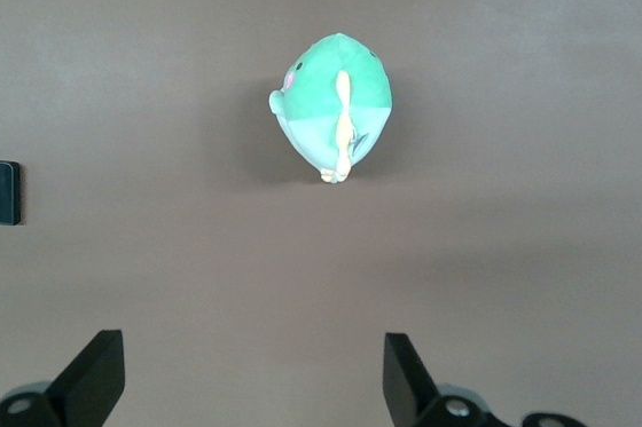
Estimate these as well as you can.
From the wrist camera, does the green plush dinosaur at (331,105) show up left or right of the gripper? Right.
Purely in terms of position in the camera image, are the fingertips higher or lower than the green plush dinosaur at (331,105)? Lower.
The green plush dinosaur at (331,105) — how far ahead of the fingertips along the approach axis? 24.1 centimeters.
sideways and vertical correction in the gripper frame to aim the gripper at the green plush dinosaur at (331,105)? Right: 5.3 centimeters / up: 10.0 centimeters.
